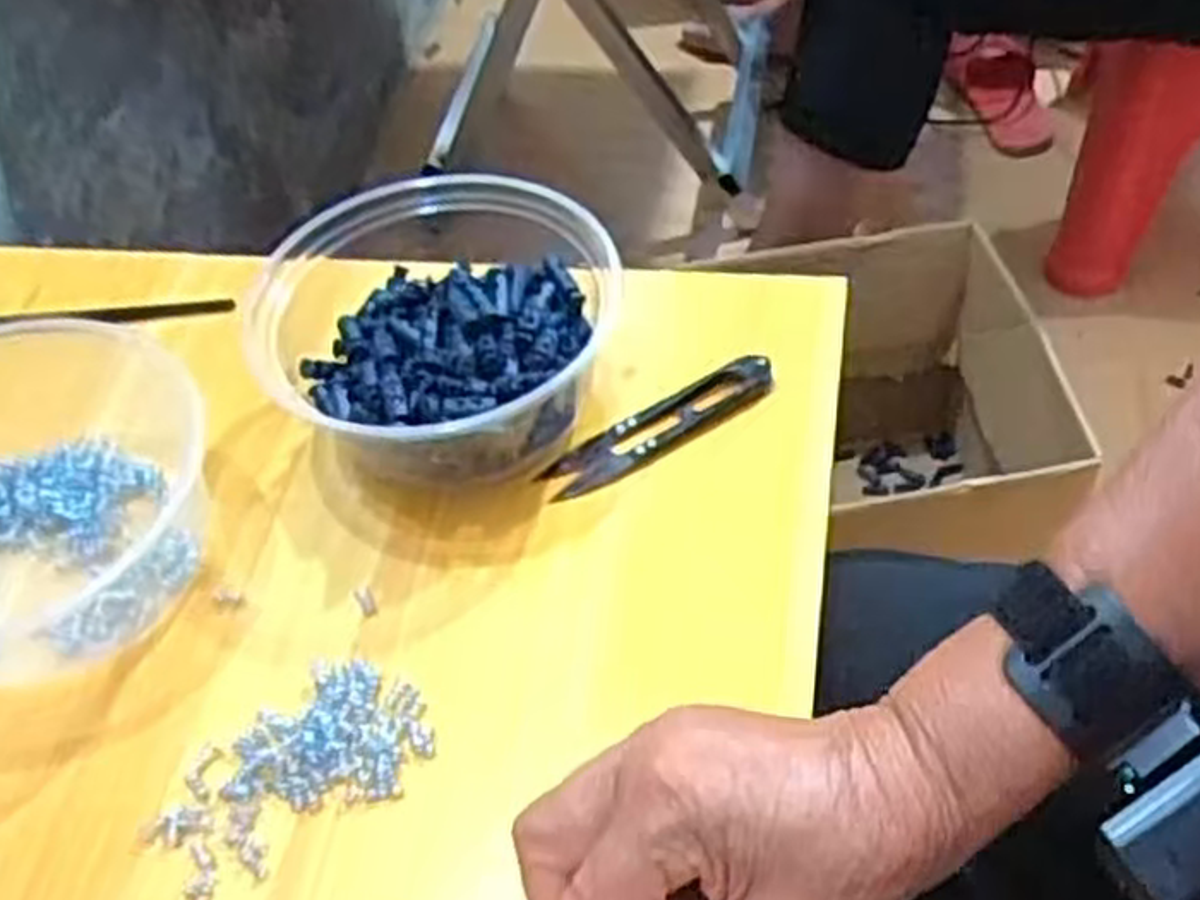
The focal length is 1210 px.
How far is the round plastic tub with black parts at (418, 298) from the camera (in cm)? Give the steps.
Endpoints: (243, 326), (613, 326)
Physical size ≈ 14.2 cm
Size in the image = 613 - 243 = 370 px
Distance = focal length × physical size / size in the image = 1210 × 14.2 / 370 = 46.4 cm
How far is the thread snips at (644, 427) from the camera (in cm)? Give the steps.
Endpoints: (549, 490), (772, 368)
Physical size ≈ 10.1 cm
Size in the image = √((772 - 549)² + (490 - 368)²) = 254 px
Distance = focal length × physical size / size in the image = 1210 × 10.1 / 254 = 48.1 cm
